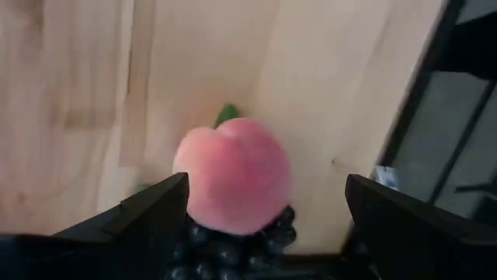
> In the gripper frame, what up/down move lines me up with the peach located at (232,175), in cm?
You'd move 2.1 cm down.
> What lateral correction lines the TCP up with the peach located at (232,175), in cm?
About 2.2 cm to the left, I think.
